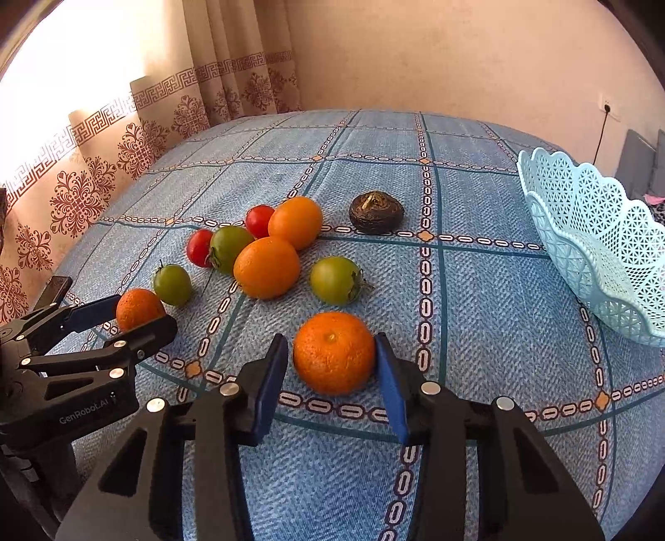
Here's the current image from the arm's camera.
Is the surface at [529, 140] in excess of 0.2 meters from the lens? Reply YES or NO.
YES.
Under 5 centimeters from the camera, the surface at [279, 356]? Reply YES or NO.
NO.
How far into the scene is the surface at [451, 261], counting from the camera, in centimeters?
16.2
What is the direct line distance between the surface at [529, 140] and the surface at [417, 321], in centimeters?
44.8
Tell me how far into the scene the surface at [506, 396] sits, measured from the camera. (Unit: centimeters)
10.0
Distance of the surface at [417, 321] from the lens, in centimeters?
13.7
